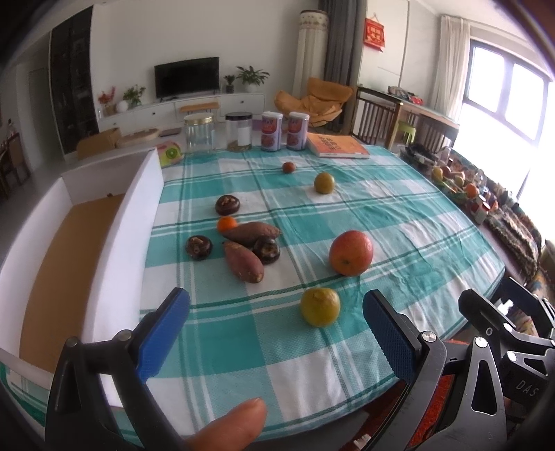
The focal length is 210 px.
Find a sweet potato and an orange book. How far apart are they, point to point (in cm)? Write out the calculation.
Sweet potato: pixel (243, 263), depth ≈ 28.3 cm
Orange book: pixel (328, 146), depth ≈ 65.7 cm
Difference across the image ≈ 38.9 cm
Depth difference = 65.7 - 28.3 = 37.4 cm
Straight-line distance = √(difference across the image² + depth difference²) = √(38.9² + 37.4²) = 54.0 cm
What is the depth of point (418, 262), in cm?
34.3
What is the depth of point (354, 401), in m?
0.181
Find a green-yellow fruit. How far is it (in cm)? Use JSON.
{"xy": [321, 306], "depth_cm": 23.5}
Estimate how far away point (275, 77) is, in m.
2.434
